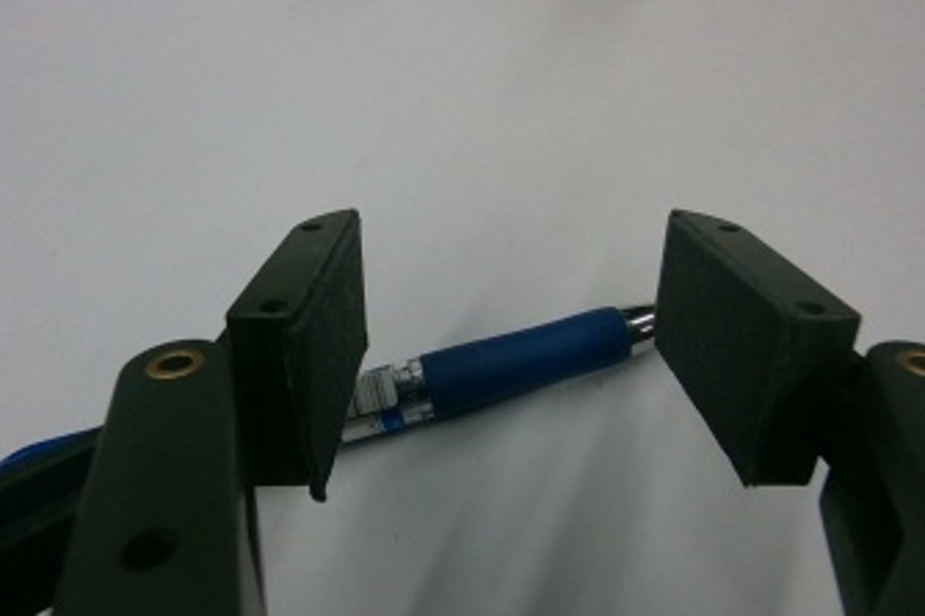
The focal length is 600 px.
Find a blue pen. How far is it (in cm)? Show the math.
Position in the image: (514, 354)
Edge pixels: (488, 337), (504, 398)
Size in pixels = sqrt((504 - 488)^2 + (398 - 337)^2) = 63 px
Physical size ≈ 1.2 cm
Distance from the camera = focal length * physical size / size in pixels = 600 * 1.2 / 63 = 11.4 cm
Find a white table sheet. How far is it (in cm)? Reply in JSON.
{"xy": [462, 89], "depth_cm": 16.4}
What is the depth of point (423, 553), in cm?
10.3
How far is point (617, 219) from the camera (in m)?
0.137
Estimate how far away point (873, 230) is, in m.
0.131
